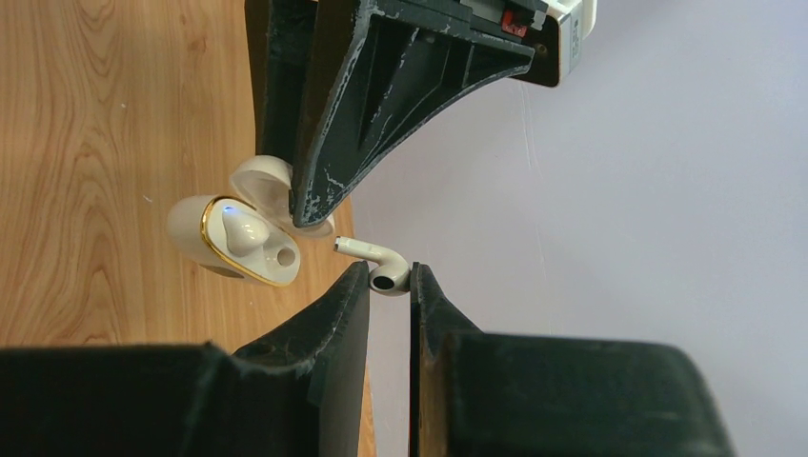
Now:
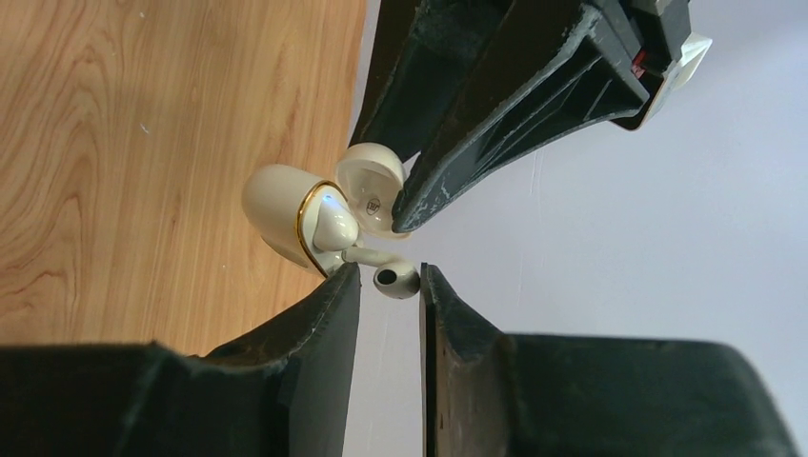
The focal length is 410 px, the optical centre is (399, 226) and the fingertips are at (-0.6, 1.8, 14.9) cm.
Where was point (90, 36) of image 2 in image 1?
[83, 135]
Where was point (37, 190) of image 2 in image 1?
[67, 270]
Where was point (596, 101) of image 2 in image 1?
[468, 67]
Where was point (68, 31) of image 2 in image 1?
[64, 136]
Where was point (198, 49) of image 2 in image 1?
[180, 120]
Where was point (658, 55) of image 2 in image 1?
[525, 11]
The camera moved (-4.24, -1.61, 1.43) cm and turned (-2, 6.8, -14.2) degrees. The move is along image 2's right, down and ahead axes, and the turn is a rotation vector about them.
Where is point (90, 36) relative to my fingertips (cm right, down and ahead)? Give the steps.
Match in image 1: (83, 135)
Lens distortion: small
Corrected for the turn = (83, 135) rotated by (2, -6.8, 14.2) degrees = (32, 19)
Disparity in x = 32 - 90 = -58 px
Pixels from centre = 32 - 399 = -367 px
Depth = (focal length · move right - pixels from centre · move ahead) / disparity = (410 · (-4.24) - (-367) · 1.43) / (-58) = (-1738.4 - (-524.81)) / (-58) = -1213.59 / (-58) = 20.9 cm
Right of the camera ≈ -16.0 cm
Down from the camera ≈ -9.8 cm
From the fingertips = (right, down, depth) - fingertips = (-16.0, -9.8, 20.9) - (-0.6, 1.8, 14.9) = (-15.4, -11.6, 6.0) cm
Is that point where the fingertips would close? no
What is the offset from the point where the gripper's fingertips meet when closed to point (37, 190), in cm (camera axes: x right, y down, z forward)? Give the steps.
Match in image 1: (67, 270)
Lens distortion: small
Corrected for the turn = (67, 270) rotated by (2, -6.8, 14.2) degrees = (-21, 161)
Disparity in x = -21 - 37 = -58 px
Pixels from centre = -21 - 399 = -420 px
Depth = (focal length · move right - pixels from centre · move ahead) / disparity = (410 · (-4.24) - (-420) · 1.43) / (-58) = (-1738.4 - (-600.6)) / (-58) = -1137.8 / (-58) = 19.6 cm
Right of the camera ≈ -17.6 cm
Down from the camera ≈ -1.7 cm
From the fingertips = (right, down, depth) - fingertips = (-17.6, -1.7, 19.6) - (-0.6, 1.8, 14.9) = (-17.0, -3.5, 4.7) cm
Is that point where the fingertips would close? no
